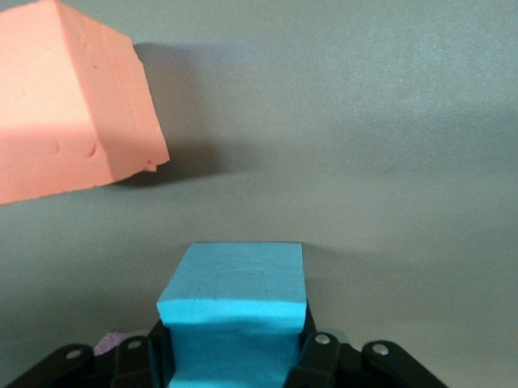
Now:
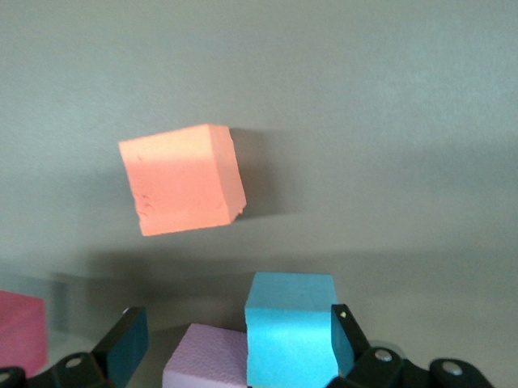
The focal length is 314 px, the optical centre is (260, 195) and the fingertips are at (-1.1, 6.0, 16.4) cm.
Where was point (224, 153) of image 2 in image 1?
[114, 72]
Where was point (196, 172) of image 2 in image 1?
[44, 92]
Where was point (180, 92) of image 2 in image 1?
out of view
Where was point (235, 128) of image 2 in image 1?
[144, 42]
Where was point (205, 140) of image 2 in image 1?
[52, 29]
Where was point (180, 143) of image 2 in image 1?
[7, 37]
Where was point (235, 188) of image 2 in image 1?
[143, 133]
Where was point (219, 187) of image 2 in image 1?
[89, 120]
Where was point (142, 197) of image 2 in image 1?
out of view
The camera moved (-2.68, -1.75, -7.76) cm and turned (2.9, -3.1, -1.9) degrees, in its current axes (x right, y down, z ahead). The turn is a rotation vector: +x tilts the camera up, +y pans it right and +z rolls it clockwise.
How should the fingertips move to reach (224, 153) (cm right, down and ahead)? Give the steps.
In image 1: (114, 72)
Lens distortion: small
With the camera's turn undone = (114, 72) rotated by (-2.9, 3.1, 1.9) degrees = (140, 88)
Shift in x = 140 - 224 = -84 px
Pixels from centre = 140 - 260 = -120 px
Depth = (focal length * move right - pixels from centre * move ahead) / shift = (314 * (-2.68) - (-120) * (-7.76)) / (-84) = (-841.52 - 931.2) / (-84) = -1772.72 / (-84) = 21.1 cm
Right of the camera = (x - centre x) * depth / focal length = (224 - 260) * 21.1 / 314 = -2.4 cm
Down from the camera = (y - centre y) * depth / focal length = (153 - 195) * 21.1 / 314 = -2.8 cm
Offset = (right, down, depth) - fingertips = (-2.4, -2.8, 21.1) - (-1.1, 6.0, 16.4) = (-1.3, -8.8, 4.7) cm
Between the fingers? no
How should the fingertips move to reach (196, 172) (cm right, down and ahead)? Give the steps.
In image 1: (44, 92)
Lens distortion: small
With the camera's turn undone = (44, 92) rotated by (-2.9, 3.1, 1.9) degrees = (74, 106)
Shift in x = 74 - 196 = -122 px
Pixels from centre = 74 - 260 = -186 px
Depth = (focal length * move right - pixels from centre * move ahead) / shift = (314 * (-2.68) - (-186) * (-7.76)) / (-122) = (-841.52 - 1443.36) / (-122) = -2284.88 / (-122) = 18.7 cm
Right of the camera = (x - centre x) * depth / focal length = (196 - 260) * 18.7 / 314 = -3.8 cm
Down from the camera = (y - centre y) * depth / focal length = (172 - 195) * 18.7 / 314 = -1.4 cm
Offset = (right, down, depth) - fingertips = (-3.8, -1.4, 18.7) - (-1.1, 6.0, 16.4) = (-2.7, -7.4, 2.3) cm
Between the fingers? no
